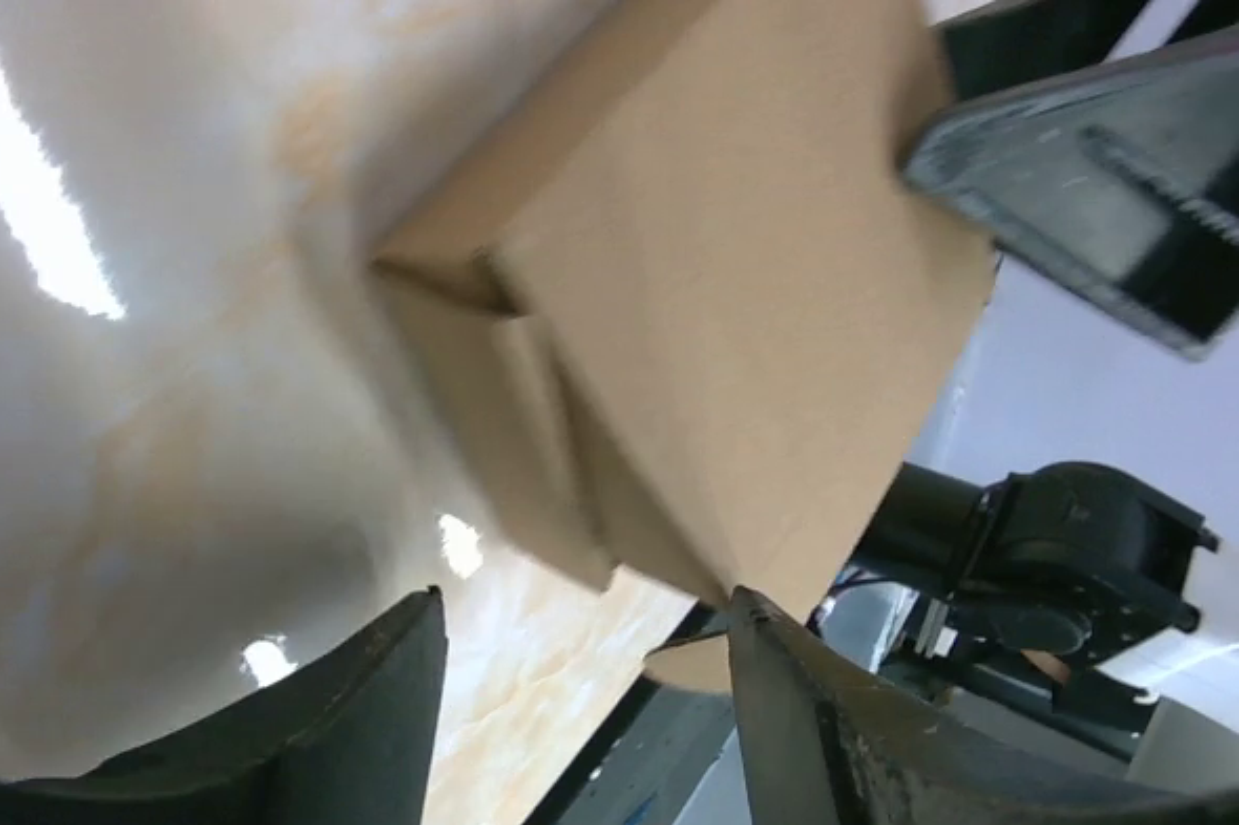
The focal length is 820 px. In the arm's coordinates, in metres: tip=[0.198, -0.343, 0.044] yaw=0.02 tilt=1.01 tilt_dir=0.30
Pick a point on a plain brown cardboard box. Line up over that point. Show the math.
Plain brown cardboard box: pixel (685, 315)
Spot straight below the gripper: (444, 547)
Offset right in the picture ≈ 0.023 m
Offset up in the picture ≈ 0.050 m
Picture right, in the arm's axes = (cos(yaw), sin(yaw)) = (cos(0.02), sin(0.02)) = (1.000, 0.020)
Picture up, in the arm's axes = (-sin(yaw), cos(yaw)) = (-0.020, 1.000)
Move = offset right × picture right + offset up × picture up = 0.023 × (1.000, 0.020) + 0.050 × (-0.020, 1.000) = (0.022, 0.050) m
New position = tip + move = (0.198, -0.343) + (0.022, 0.050) = (0.220, -0.293) m
Length of the move = √(0.022² + 0.050²) = 0.055 m
Lined up before moving (within 0.02 m)? 0.055 ≥ 0.02, so no
